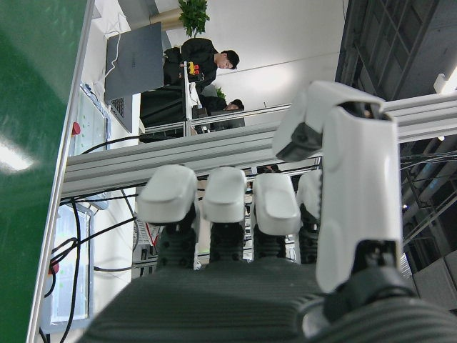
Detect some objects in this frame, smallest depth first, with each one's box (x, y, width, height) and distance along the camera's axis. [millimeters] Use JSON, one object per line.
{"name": "white cable", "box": [93, 12, 33, 87], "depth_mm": 1145}
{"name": "gray laptop", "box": [104, 23, 59, 110], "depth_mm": 1202}

